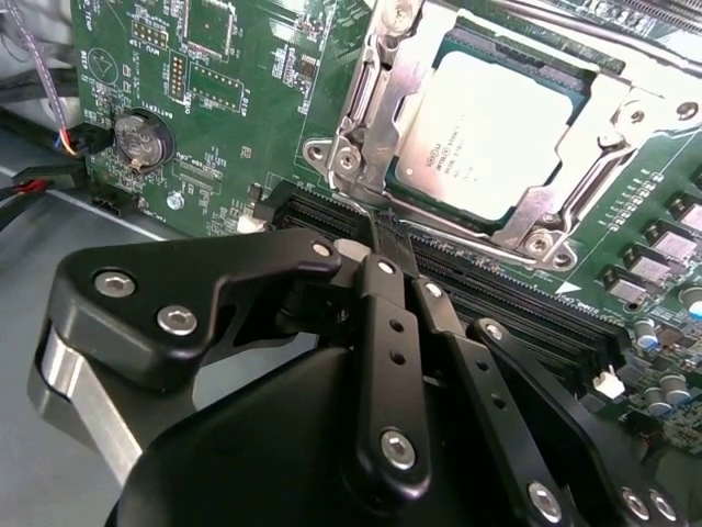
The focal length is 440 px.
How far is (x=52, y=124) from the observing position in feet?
0.65

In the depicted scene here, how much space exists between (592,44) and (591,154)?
0.095ft

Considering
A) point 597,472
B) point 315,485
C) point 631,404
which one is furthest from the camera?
point 631,404

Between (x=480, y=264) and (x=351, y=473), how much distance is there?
11.3 centimetres

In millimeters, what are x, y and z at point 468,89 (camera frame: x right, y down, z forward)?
(33, -47, 120)

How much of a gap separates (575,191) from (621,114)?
0.03 meters

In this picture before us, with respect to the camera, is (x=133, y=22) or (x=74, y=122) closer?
(x=133, y=22)

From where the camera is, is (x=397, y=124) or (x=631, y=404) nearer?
(x=397, y=124)

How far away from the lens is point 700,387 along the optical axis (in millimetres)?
167

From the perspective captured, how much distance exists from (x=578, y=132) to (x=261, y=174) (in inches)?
4.21

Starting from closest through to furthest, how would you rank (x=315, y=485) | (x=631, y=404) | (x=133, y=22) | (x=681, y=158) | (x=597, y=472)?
(x=315, y=485) < (x=597, y=472) < (x=681, y=158) < (x=133, y=22) < (x=631, y=404)

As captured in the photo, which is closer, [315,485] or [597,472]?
[315,485]

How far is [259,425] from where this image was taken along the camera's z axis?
0.218 feet

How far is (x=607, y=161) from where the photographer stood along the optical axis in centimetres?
12.4

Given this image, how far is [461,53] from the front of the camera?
116 mm

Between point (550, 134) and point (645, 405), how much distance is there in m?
0.13

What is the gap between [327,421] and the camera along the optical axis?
7.3 centimetres

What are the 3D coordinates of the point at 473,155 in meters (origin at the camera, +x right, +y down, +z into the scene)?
(0.037, -0.031, 0.131)

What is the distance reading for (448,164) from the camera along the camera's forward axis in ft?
0.44

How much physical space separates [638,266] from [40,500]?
185 millimetres

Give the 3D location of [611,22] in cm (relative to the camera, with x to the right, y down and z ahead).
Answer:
(6.6, -6.0, 10.8)

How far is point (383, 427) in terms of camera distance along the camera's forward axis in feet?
0.22

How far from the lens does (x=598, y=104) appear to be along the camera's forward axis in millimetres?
115
